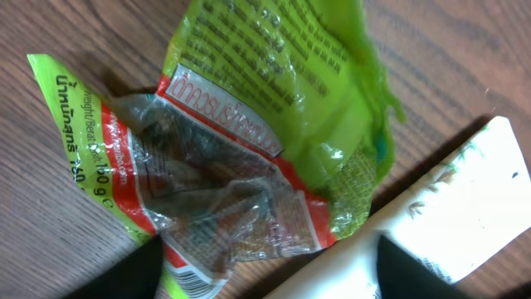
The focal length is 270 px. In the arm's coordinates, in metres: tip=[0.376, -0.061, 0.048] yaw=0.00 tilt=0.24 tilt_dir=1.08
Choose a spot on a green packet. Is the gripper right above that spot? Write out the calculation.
Green packet: pixel (235, 163)
Where the gripper would land: (260, 227)
Gap right in the image ~ -0.010 m
Gap up in the image ~ 0.025 m
Image right, in the arm's axes = (cos(yaw), sin(yaw)) = (cos(0.00), sin(0.00)) = (1.000, 0.000)
Image up, in the arm's axes = (-sin(yaw), cos(yaw)) = (0.000, 1.000)
Move = gap right * image right + gap up * image up = -0.010 * (1.000, 0.000) + 0.025 * (0.000, 1.000) = (-0.010, 0.025) m
New position = tip + move = (0.376, -0.061) + (-0.010, 0.025) = (0.366, -0.036) m
Length of the move = sqrt((-0.010)**2 + 0.025**2) = 0.027 m
Lined up (within 0.02 m)? 0.027 >= 0.02, so no
